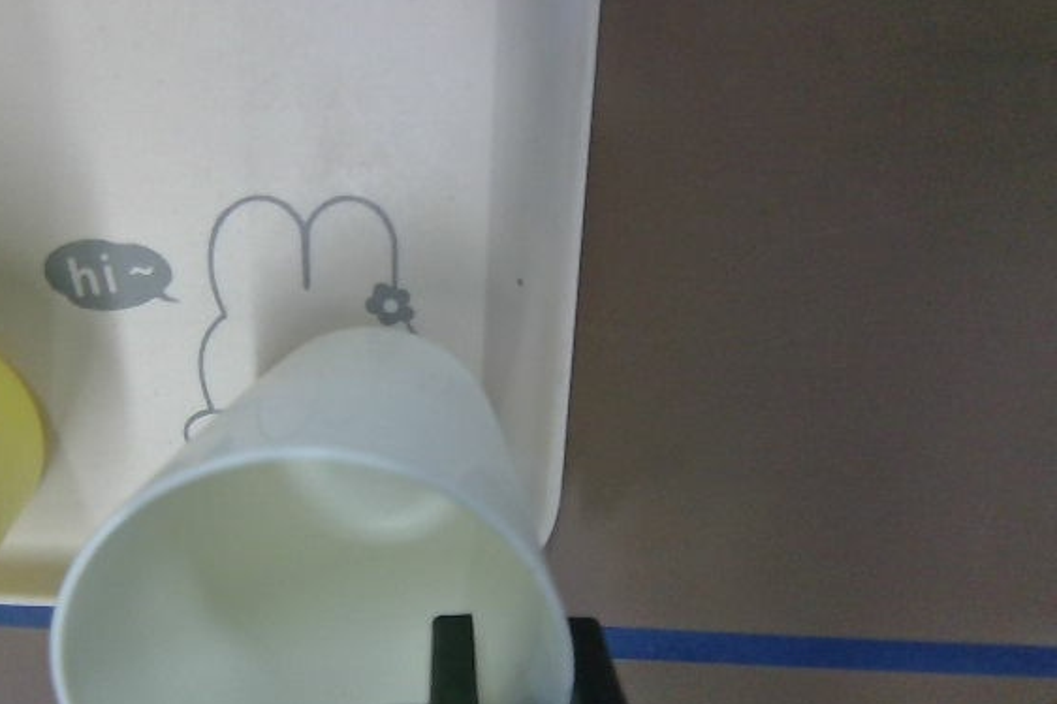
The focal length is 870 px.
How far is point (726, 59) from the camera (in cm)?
18.0
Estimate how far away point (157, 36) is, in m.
0.178
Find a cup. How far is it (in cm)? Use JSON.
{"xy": [252, 607], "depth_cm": 18.5}
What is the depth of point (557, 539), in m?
0.219
